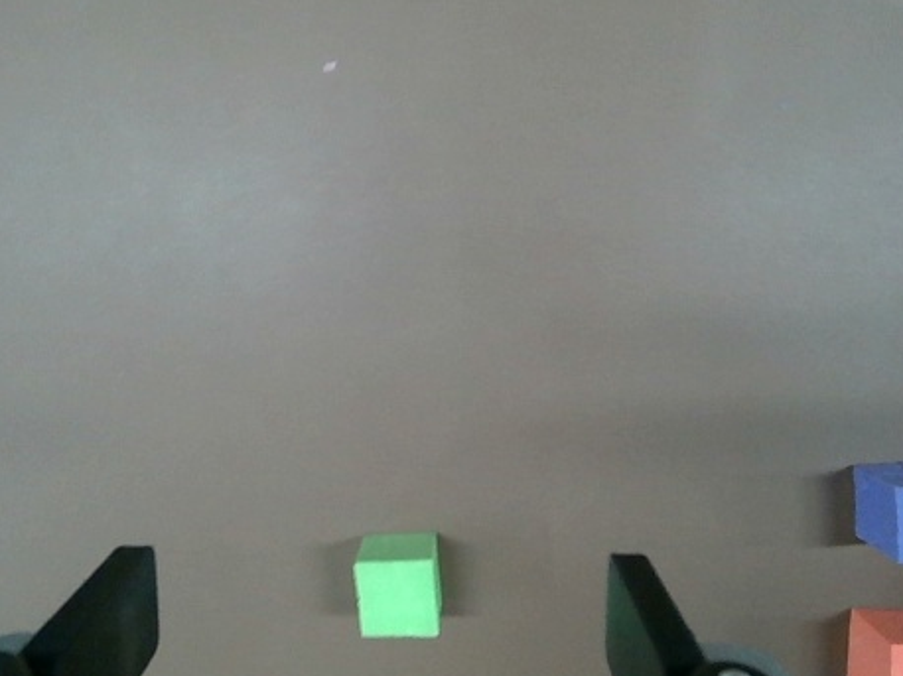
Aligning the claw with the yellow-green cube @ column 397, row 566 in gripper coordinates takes 1.7 cm to the left and 17.3 cm down.
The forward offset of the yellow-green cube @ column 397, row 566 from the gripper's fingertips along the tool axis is 40.2 cm.
